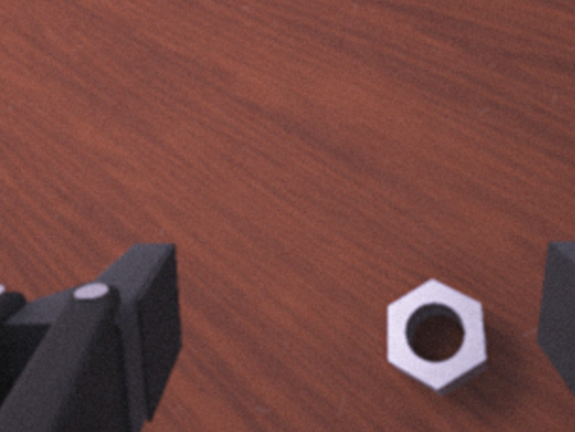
**Depth estimate for the nut at pixel column 415, row 315, please. Use a full sentence.**
The nut at pixel column 415, row 315 is at a depth of 204 millimetres.

**How far is the spot at pixel column 132, row 53 located from the nut at pixel column 415, row 315? Use a full sentence.**
A string stretched from the spot at pixel column 132, row 53 to the nut at pixel column 415, row 315 would measure 233 millimetres.

**Can you tell how far the spot at pixel column 200, row 142 is from the camera? Use a full sentence.**
The spot at pixel column 200, row 142 has a depth from the camera of 289 millimetres.

**The spot at pixel column 132, row 53 vs the spot at pixel column 291, row 182, which is nearer the lens? Use a full sentence.**
From the camera's viewpoint, the closer of the spot at pixel column 132, row 53 and the spot at pixel column 291, row 182 is the spot at pixel column 291, row 182.

**How far from the camera would you say the spot at pixel column 383, row 214 is? Use a full sentence.**
The spot at pixel column 383, row 214 has a depth from the camera of 237 millimetres.

**What's nearer the camera in this picture, the spot at pixel column 506, row 29 or the spot at pixel column 451, row 406? Use a full sentence.**
Of the spot at pixel column 506, row 29 and the spot at pixel column 451, row 406, the lower depth value goes to the spot at pixel column 451, row 406.

**Estimate the distance that separates the spot at pixel column 451, row 406 and the spot at pixel column 383, row 214. Use a full sentence.**
The distance separating the spot at pixel column 451, row 406 and the spot at pixel column 383, row 214 is roughly 79 millimetres.

